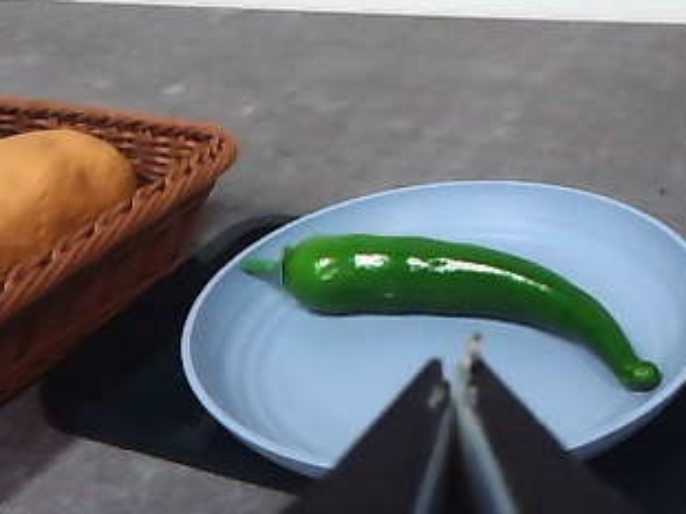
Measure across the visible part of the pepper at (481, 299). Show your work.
Real span ≈ 14.0 cm
Opposite edges: (286, 251), (622, 334)
Apparent span = √((622 - 286)² + (334 - 251)²) = 346 px
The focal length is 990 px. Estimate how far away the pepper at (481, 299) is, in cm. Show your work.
Depth = focal length × real span / apparent span = 990 × 14.0 / 346 = 40.1 cm
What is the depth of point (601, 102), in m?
0.622
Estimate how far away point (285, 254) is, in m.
0.409
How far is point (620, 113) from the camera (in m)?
0.605
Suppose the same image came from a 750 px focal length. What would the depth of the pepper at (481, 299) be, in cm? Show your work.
Depth = focal length × real span / apparent span = 750 × 14.0 / 346 = 30.3 cm
